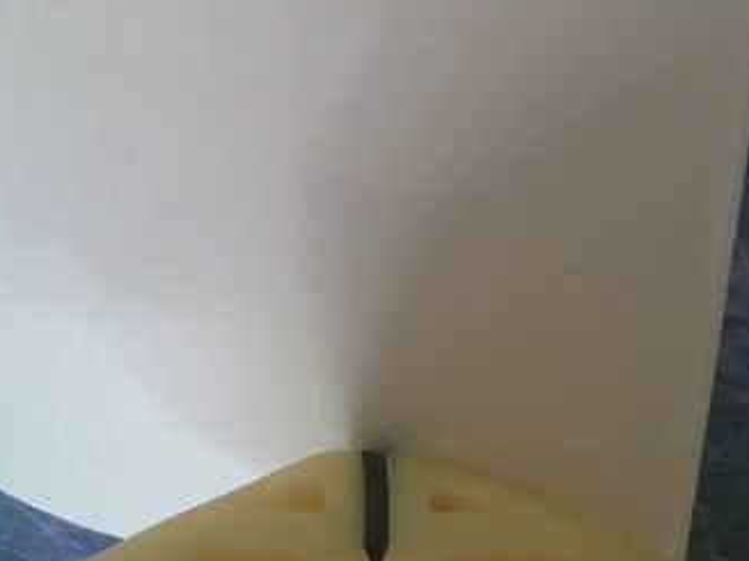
- Are my fingertips within 0.1 m of the paper at (289, 5)? (Y/N)
= Y.
